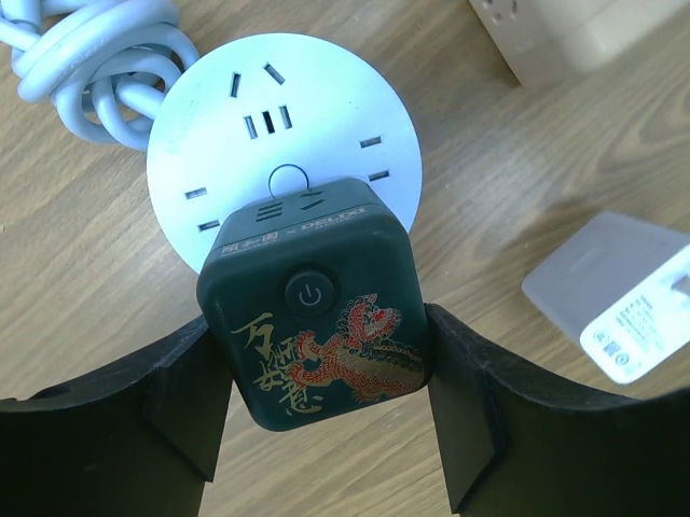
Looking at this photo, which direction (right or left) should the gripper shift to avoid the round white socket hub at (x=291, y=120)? right
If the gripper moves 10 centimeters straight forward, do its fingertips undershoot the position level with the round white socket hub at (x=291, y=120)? no
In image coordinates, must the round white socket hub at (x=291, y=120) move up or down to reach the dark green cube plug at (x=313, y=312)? down
